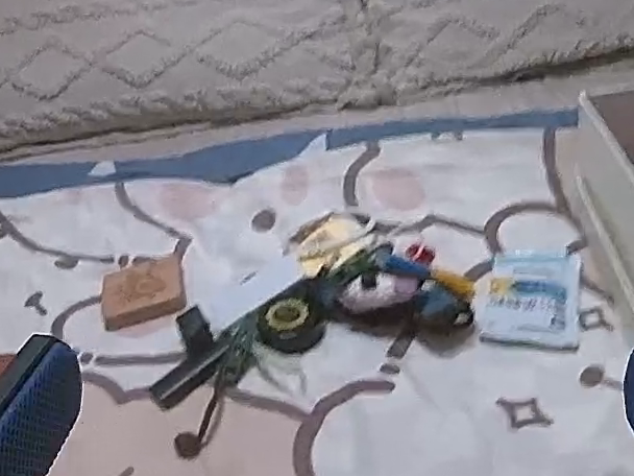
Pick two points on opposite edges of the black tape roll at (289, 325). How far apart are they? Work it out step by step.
True size: about 4.8 cm
Edges: (258, 324), (324, 324)
Size in pixels = 324 - 258 = 66 px
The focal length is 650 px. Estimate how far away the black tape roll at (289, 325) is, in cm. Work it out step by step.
Distance from the camera = focal length * true size / size in pixels = 650 * 4.8 / 66 = 47.3 cm
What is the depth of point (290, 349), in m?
0.44
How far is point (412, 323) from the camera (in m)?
0.45
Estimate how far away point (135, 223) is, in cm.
61.4
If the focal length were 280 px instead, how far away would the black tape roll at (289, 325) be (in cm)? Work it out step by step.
Distance from the camera = focal length * true size / size in pixels = 280 * 4.8 / 66 = 20.4 cm
